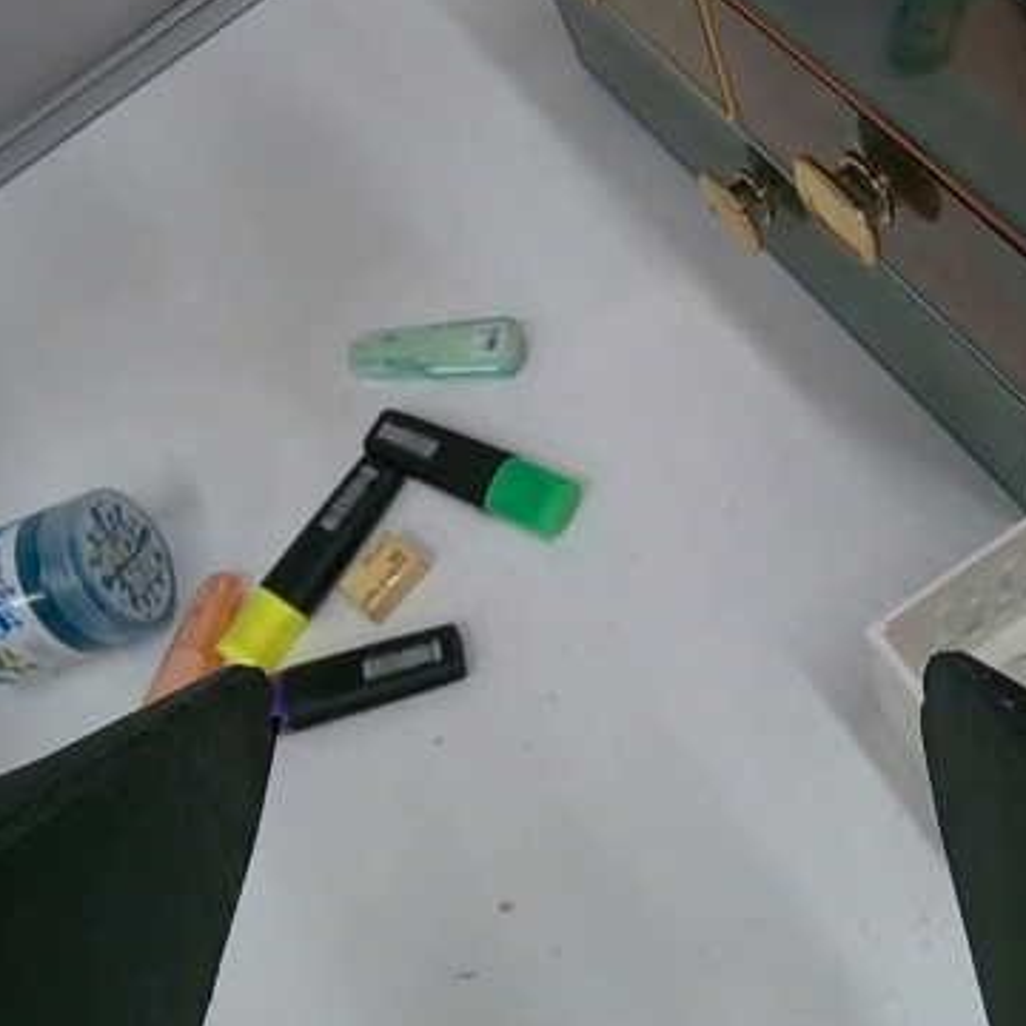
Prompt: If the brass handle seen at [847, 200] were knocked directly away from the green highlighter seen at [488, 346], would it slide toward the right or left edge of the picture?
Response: right

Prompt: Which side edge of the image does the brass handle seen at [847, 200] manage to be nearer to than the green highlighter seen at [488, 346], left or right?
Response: right

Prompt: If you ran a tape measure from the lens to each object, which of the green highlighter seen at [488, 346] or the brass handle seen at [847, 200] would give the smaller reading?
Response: the brass handle

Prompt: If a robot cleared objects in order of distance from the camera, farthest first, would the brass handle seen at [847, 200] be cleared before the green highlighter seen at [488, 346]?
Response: no

